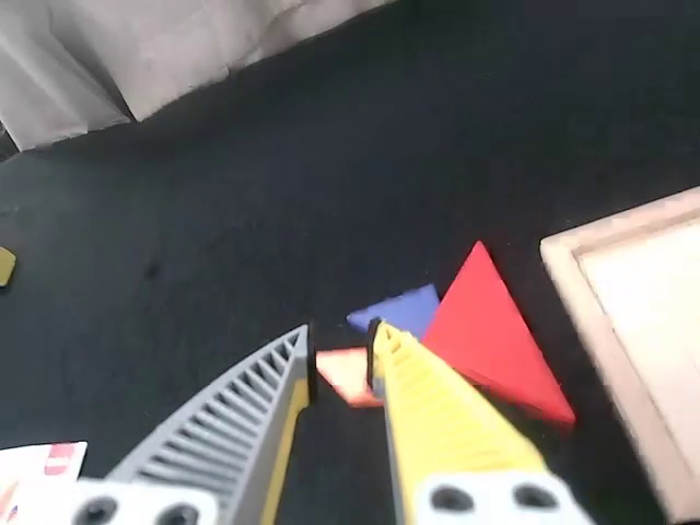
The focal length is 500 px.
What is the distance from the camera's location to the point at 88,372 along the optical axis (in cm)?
32.3

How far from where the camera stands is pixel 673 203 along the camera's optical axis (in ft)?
0.760

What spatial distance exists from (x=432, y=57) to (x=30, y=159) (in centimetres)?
41.8

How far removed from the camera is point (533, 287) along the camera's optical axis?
0.241 m

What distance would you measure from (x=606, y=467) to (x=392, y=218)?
16.5 cm

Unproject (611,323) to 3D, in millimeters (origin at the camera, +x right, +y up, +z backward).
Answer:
(118, -29, -215)

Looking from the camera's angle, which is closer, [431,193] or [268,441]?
[268,441]

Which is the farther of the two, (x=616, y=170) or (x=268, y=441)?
(x=616, y=170)

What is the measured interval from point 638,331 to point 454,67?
0.709 ft

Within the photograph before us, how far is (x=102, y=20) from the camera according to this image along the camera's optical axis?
42.3 cm

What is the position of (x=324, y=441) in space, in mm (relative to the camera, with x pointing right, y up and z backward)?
(-7, -89, -240)

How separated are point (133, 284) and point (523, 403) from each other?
0.266 meters

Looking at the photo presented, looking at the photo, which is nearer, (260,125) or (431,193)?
(431,193)

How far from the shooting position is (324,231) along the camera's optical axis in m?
0.315

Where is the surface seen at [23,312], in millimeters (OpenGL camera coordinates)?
(-241, -43, -382)

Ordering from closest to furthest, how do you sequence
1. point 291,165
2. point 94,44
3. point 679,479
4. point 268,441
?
1. point 268,441
2. point 679,479
3. point 291,165
4. point 94,44

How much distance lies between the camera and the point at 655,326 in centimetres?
20.8

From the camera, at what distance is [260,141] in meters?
0.387

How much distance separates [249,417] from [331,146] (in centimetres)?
28.1

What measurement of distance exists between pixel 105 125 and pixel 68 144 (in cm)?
4.3

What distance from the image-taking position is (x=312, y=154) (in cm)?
35.6

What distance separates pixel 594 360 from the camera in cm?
21.2

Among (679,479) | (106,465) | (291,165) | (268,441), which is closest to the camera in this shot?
(268,441)
